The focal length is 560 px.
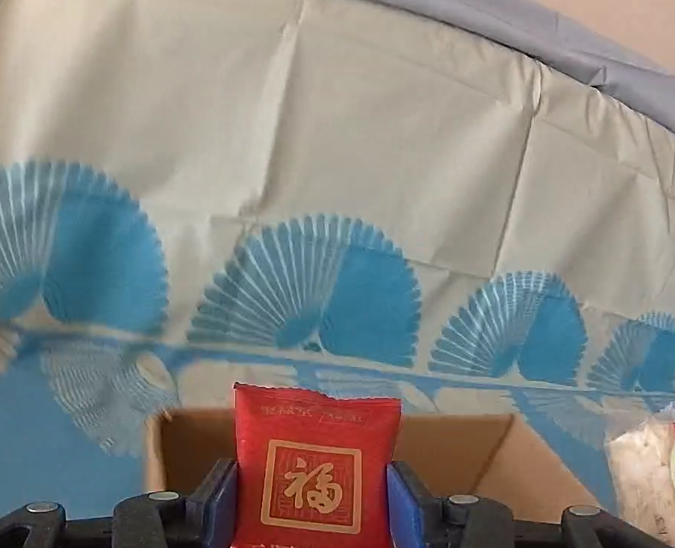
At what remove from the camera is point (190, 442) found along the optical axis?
0.318 meters

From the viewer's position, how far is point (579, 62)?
27.71 inches

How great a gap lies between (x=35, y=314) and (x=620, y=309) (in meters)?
0.798

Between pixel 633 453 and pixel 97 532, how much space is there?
18.4 cm

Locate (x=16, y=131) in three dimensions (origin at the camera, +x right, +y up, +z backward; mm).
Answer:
(-298, 142, -449)

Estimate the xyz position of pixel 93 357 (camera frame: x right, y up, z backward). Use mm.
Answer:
(-238, -78, -502)

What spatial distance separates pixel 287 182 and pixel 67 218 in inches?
8.79

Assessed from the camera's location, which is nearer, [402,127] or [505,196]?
[402,127]

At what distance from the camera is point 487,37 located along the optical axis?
646 mm

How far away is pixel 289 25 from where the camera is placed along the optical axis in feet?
1.776

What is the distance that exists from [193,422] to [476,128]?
49.1cm

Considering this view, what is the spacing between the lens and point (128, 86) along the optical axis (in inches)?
19.40

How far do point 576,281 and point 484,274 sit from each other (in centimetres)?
16.8

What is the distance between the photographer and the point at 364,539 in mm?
132

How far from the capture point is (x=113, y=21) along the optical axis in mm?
474

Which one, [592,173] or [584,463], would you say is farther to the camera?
[592,173]

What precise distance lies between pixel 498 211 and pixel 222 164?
34.3cm

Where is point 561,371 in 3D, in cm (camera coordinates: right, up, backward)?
(33.4, -13.7, -76.8)

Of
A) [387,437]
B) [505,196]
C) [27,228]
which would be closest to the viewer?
[387,437]

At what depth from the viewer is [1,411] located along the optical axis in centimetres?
40.7

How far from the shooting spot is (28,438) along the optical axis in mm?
395

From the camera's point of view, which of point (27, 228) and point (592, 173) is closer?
point (27, 228)

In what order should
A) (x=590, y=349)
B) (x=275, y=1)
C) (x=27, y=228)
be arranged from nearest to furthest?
(x=27, y=228) < (x=275, y=1) < (x=590, y=349)
